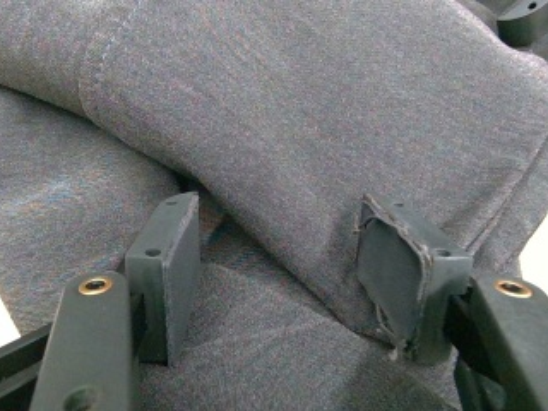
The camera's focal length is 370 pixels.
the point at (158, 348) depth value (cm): 7.8
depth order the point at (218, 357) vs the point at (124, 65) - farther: point at (124, 65)
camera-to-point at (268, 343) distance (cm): 9.6
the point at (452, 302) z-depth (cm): 7.6
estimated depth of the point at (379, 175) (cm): 13.8
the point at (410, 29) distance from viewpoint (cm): 15.9
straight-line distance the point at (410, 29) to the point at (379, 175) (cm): 6.8
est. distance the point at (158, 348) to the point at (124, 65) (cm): 9.1
